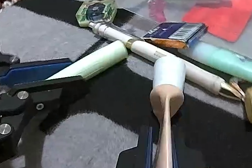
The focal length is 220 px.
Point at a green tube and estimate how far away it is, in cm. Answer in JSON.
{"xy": [94, 63], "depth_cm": 15.3}
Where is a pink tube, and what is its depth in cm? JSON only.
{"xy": [164, 148], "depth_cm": 9.7}
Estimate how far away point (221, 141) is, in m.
0.12
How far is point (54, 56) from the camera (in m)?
0.18
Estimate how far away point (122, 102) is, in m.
0.14
